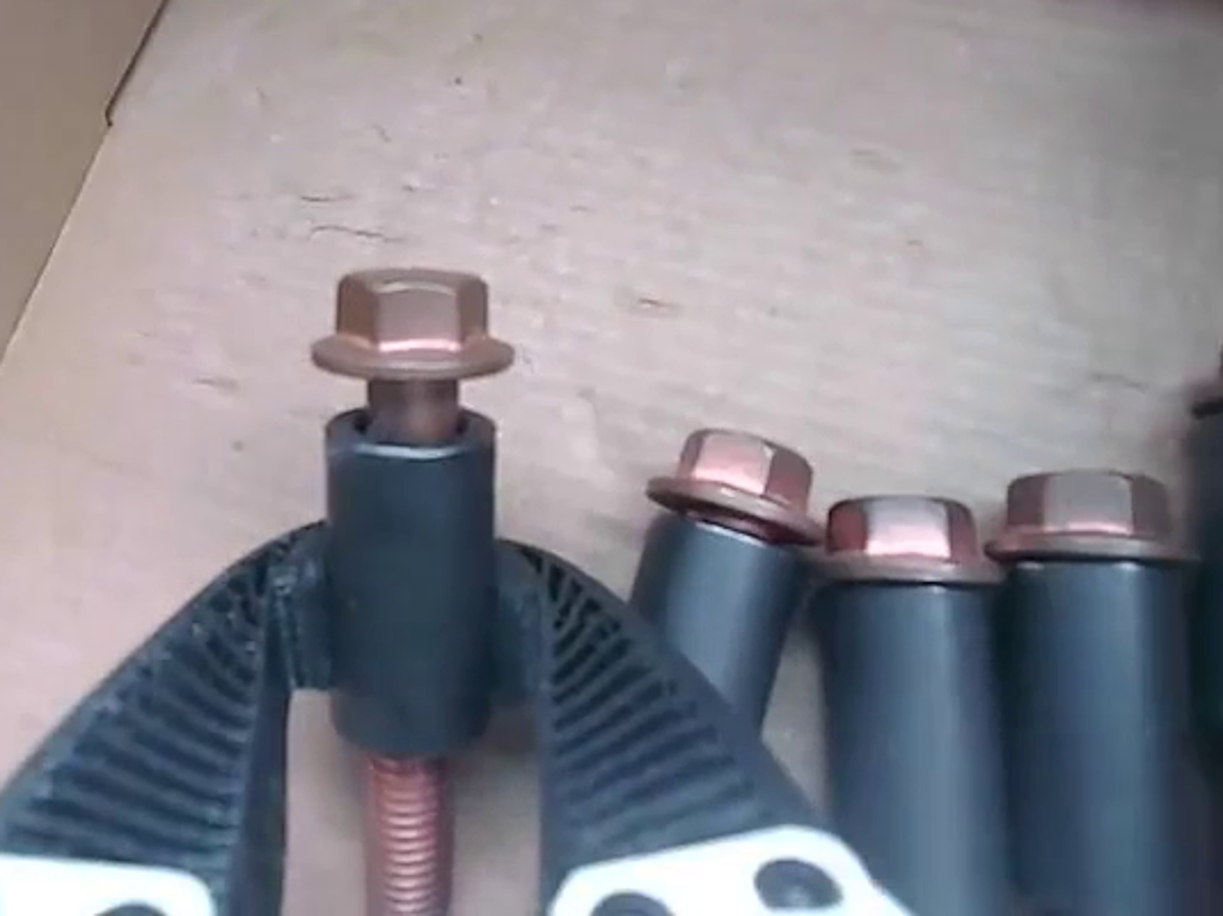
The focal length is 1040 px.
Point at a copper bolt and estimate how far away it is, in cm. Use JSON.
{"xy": [1072, 514], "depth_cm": 12.0}
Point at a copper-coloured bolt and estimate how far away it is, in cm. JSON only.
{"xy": [745, 482], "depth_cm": 12.9}
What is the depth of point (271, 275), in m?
0.17
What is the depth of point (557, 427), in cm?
15.3
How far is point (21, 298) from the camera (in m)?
0.18
